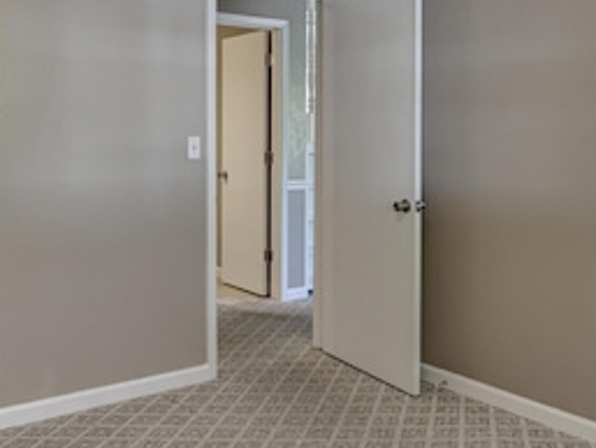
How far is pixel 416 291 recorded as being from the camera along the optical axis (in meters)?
3.45

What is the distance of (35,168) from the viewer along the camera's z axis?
294 cm

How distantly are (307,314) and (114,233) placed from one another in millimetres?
2198

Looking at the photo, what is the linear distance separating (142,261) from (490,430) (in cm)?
170

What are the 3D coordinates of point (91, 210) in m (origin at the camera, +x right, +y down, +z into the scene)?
(-0.95, -0.06, 3.13)

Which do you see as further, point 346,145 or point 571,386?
point 346,145

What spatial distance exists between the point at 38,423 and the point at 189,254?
1.05m

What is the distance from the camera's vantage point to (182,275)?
3.49 m

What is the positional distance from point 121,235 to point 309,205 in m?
2.62

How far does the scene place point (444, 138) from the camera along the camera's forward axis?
3610mm

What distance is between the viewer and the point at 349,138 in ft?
12.5

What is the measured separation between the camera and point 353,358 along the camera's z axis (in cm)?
393

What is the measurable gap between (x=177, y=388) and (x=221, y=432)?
0.54 m

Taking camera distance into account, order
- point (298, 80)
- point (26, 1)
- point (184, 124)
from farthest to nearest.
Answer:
point (298, 80)
point (184, 124)
point (26, 1)

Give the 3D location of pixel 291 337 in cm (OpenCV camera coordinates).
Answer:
(-7, 70, 454)

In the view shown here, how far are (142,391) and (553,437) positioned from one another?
1798 millimetres

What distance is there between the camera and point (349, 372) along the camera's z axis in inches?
153

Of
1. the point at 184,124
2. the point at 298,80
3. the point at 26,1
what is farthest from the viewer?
the point at 298,80

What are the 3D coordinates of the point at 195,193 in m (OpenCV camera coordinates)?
(-0.52, -0.16, 3.50)

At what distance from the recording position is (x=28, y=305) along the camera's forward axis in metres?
2.97

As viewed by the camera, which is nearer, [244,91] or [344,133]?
[344,133]

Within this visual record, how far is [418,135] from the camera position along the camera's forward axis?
336 cm

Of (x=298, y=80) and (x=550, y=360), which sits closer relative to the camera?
(x=550, y=360)
